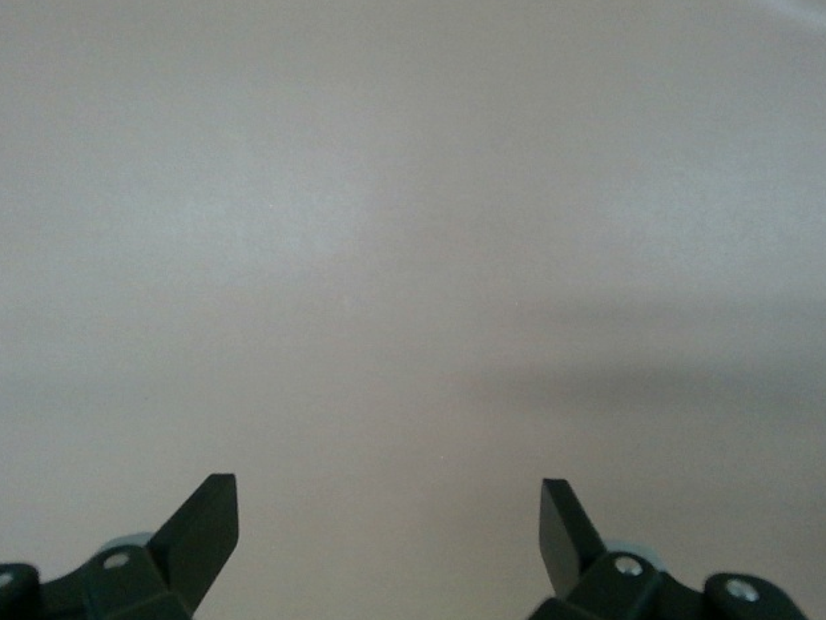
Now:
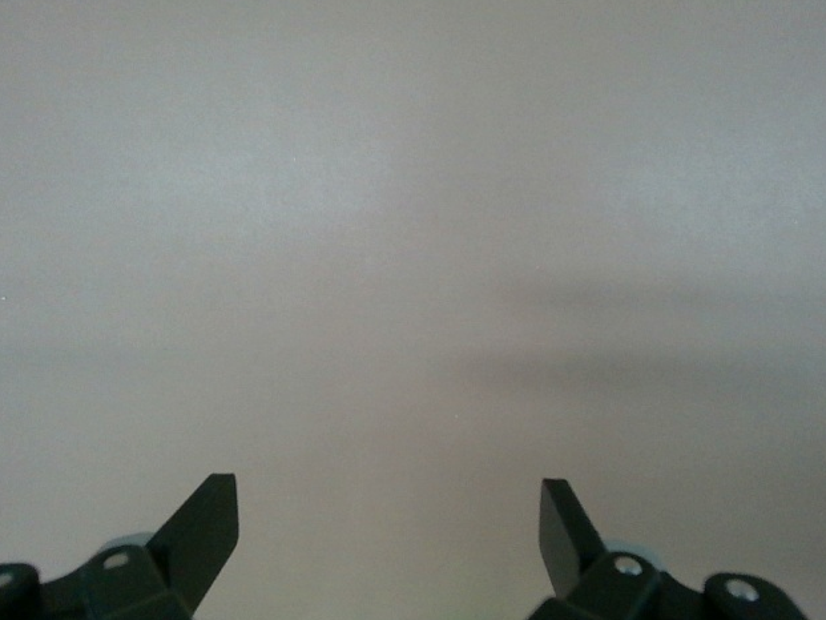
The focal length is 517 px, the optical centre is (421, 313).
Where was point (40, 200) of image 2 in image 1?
[20, 253]
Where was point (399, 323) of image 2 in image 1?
[380, 366]
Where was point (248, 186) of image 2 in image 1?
[225, 234]
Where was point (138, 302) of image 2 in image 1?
[118, 352]
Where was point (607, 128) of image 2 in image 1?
[579, 165]
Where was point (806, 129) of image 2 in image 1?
[776, 160]
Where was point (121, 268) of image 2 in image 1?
[100, 318]
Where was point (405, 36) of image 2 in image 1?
[375, 83]
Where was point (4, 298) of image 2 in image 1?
out of view
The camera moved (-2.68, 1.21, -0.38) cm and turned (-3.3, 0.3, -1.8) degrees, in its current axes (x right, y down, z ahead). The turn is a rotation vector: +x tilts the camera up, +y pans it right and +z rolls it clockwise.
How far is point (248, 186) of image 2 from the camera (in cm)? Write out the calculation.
Same point in image 1: (225, 234)
Lens distortion: small
With the camera's turn undone = (225, 234) rotated by (3.3, -0.3, 1.8) degrees = (223, 197)
Parallax in x = 223 - 248 = -25 px
Pixels from centre = 223 - 421 = -198 px
Depth = (focal length · move right - pixels from centre · move ahead) / parallax = (517 · (-2.68) - (-198) · (-0.38)) / (-25) = (-1385.56 - 75.24) / (-25) = -1460.8 / (-25) = 58.4 cm
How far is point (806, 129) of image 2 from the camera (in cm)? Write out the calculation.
Same point in image 1: (776, 160)
Lens distortion: small
With the camera's turn undone = (776, 160) rotated by (3.3, -0.3, 1.8) degrees = (784, 139)
Parallax in x = 784 - 806 = -22 px
Pixels from centre = 784 - 421 = 363 px
Depth = (focal length · move right - pixels from centre · move ahead) / parallax = (517 · (-2.68) - 363 · (-0.38)) / (-22) = (-1385.56 - (-137.94)) / (-22) = -1247.62 / (-22) = 56.7 cm
